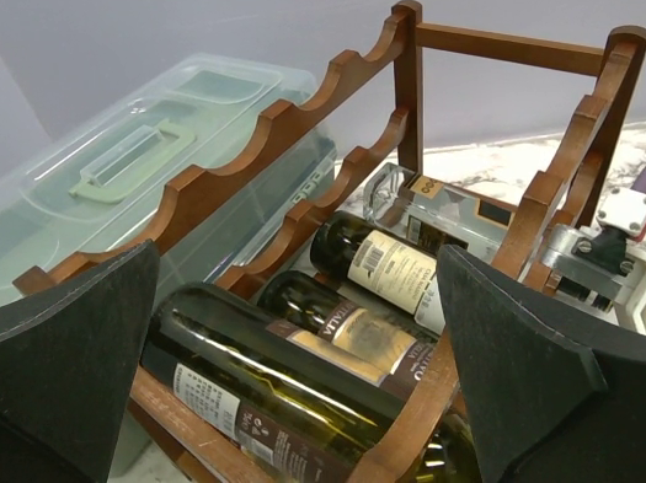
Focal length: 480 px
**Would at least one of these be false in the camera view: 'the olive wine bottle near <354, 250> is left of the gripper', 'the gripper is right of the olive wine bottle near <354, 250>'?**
yes

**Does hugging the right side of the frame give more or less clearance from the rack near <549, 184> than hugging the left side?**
less

